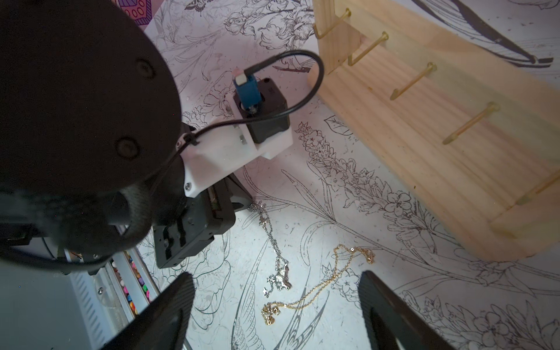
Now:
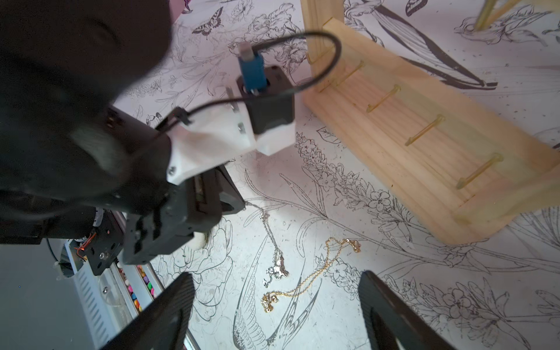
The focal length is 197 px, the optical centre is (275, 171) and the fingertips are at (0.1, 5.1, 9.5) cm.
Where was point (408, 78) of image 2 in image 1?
[449, 53]
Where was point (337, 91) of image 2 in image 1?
[349, 72]
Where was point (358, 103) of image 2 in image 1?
[375, 88]
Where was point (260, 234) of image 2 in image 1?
[260, 238]
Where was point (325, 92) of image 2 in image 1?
[335, 74]
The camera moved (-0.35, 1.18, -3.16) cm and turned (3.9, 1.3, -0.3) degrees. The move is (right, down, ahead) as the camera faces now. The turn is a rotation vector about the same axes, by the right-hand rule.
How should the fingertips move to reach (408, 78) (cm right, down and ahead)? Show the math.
Match in image 1: (449, 53)
Lens distortion: small
With the camera's turn undone = (449, 53) rotated by (-3.9, -1.3, 0.3) degrees = (436, 73)
Shift in x = 436 - 408 = 28 px
Pixels from centre = 436 - 275 = 161 px
Depth = (focal length * move right - pixels from centre * move ahead) / shift = (197 * (-0.35) - 161 * (-3.16)) / 28 = (-68.95 - (-508.76)) / 28 = 439.81 / 28 = 15.7 cm
Right of the camera ≈ 10.7 cm
Down from the camera ≈ -6.9 cm
Offset = (right, down, depth) - fingertips = (10.7, -6.9, 15.7) - (0.1, 5.1, 9.5) = (10.6, -12.0, 6.2) cm
Would the fingertips close on that exact spot? no
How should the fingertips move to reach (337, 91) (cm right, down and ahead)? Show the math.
Match in image 1: (349, 72)
Lens distortion: small
With the camera's turn undone = (349, 72) rotated by (-3.9, -1.3, 0.3) degrees = (342, 89)
Shift in x = 342 - 337 = 5 px, too small to triangulate
Depth by eye ≈ 26.8 cm
Right of the camera ≈ 8.5 cm
Down from the camera ≈ -10.2 cm
Offset = (right, down, depth) - fingertips = (8.5, -10.2, 26.8) - (0.1, 5.1, 9.5) = (8.4, -15.3, 17.3) cm
Would the fingertips close on that exact spot? no
